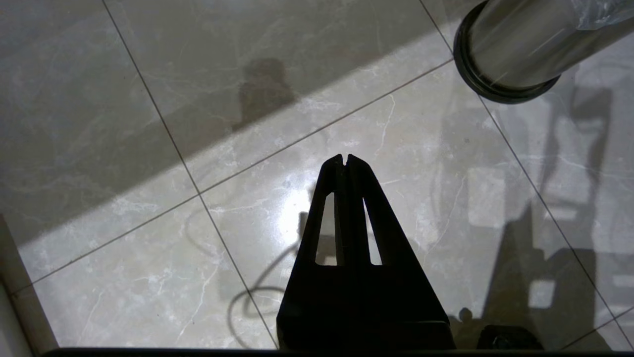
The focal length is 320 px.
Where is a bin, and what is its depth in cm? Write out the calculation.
Location: (520, 44)
Edges: (452, 52), (598, 52)
Apparent size = 598 - 452 = 146 px
Real size ~ 24.1 cm
Depth = focal length * real size / apparent size = 320 * 24.1 / 146 = 52.8 cm
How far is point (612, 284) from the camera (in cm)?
61.0
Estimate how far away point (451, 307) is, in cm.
60.6
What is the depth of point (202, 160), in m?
0.637
